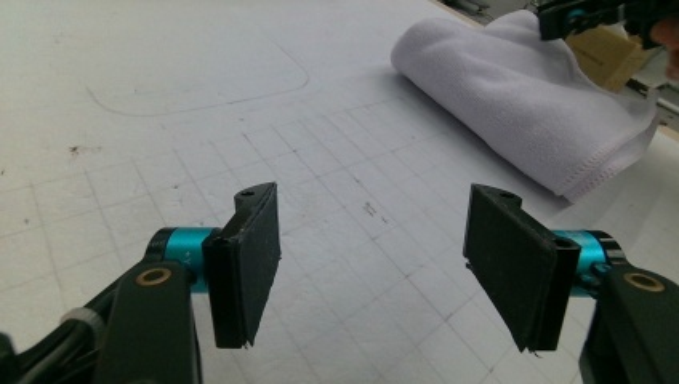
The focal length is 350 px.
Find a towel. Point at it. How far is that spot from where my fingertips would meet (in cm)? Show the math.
Where the fingertips would meet: pixel (371, 211), depth ~ 11.2 cm
Towel: pixel (572, 132), depth ~ 21.2 cm
Ahead = object depth - fingertip depth = 21.2 - 11.2 = 10.0 cm
Right of the fingertips ~ 13.4 cm
Down from the fingertips ~ -4.3 cm
Total distance = sqrt(ahead**2 + right**2 + down**2) = sqrt(10.0**2 + 13.4**2 + (-4.3)**2) = 17.3 cm
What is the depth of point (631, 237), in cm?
22.0
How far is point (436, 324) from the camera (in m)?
0.143
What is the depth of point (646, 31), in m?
0.266
